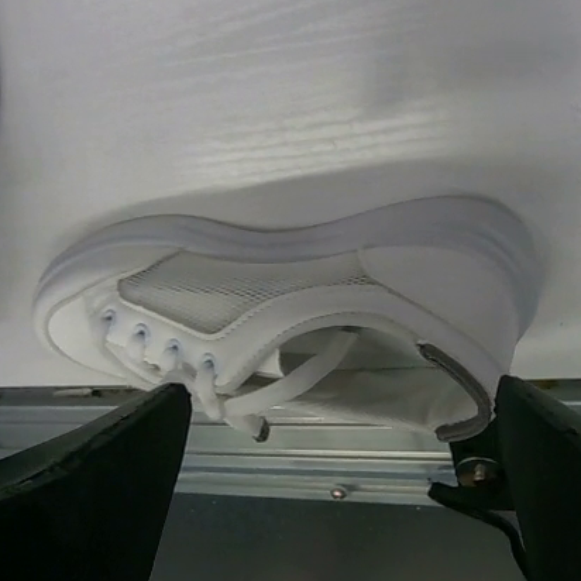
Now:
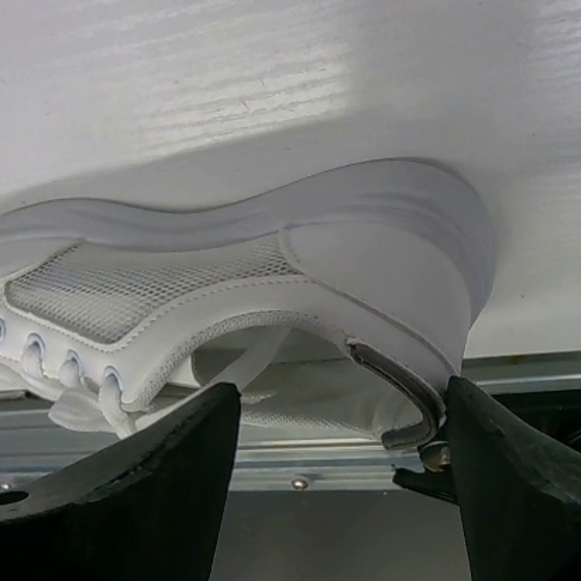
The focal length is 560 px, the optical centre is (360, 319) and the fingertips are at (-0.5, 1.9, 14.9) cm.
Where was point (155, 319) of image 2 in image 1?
[252, 315]
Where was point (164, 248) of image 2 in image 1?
[255, 260]
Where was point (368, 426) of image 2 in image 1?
[424, 421]
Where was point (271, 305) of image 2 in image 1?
[353, 308]
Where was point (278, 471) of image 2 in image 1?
[318, 480]
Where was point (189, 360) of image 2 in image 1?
[277, 352]
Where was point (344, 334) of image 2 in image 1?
[415, 336]
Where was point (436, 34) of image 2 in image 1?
[501, 95]
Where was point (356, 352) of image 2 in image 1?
[425, 350]
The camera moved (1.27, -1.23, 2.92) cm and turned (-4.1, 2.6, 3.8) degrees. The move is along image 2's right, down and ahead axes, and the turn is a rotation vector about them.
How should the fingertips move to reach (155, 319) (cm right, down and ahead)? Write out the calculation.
Same point in image 1: (252, 315)
Lens distortion: small
Corrected for the turn = (252, 315) rotated by (4.1, -2.6, -3.8) degrees = (224, 283)
Parallax in x = 224 - 155 = 69 px
Pixels from centre = 224 - 360 = -136 px
Depth = (focal length * move right - pixels from centre * move ahead) / parallax = (560 * 1.27 - (-136) * 2.92) / 69 = (711.2 - (-397.12)) / 69 = 1108.32 / 69 = 16.1 cm
Right of the camera = (x - centre x) * depth / focal length = (155 - 360) * 16.1 / 560 = -5.9 cm
Down from the camera = (y - centre y) * depth / focal length = (319 - 319) * 16.1 / 560 = 0.0 cm
Offset = (right, down, depth) - fingertips = (-5.9, 0.0, 16.1) - (-0.5, 1.9, 14.9) = (-5.4, -1.9, 1.2) cm
Between the fingers? no
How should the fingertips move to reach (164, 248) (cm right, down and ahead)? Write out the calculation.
Same point in image 1: (255, 260)
Lens distortion: small
Corrected for the turn = (255, 260) rotated by (4.1, -2.6, -3.8) degrees = (222, 226)
Parallax in x = 222 - 164 = 58 px
Pixels from centre = 222 - 360 = -138 px
Depth = (focal length * move right - pixels from centre * move ahead) / parallax = (560 * 1.27 - (-138) * 2.92) / 58 = (711.2 - (-402.96)) / 58 = 1114.16 / 58 = 19.2 cm
Right of the camera = (x - centre x) * depth / focal length = (164 - 360) * 19.2 / 560 = -6.7 cm
Down from the camera = (y - centre y) * depth / focal length = (248 - 319) * 19.2 / 560 = -2.4 cm
Offset = (right, down, depth) - fingertips = (-6.7, -2.4, 19.2) - (-0.5, 1.9, 14.9) = (-6.2, -4.3, 4.3) cm
Between the fingers? no
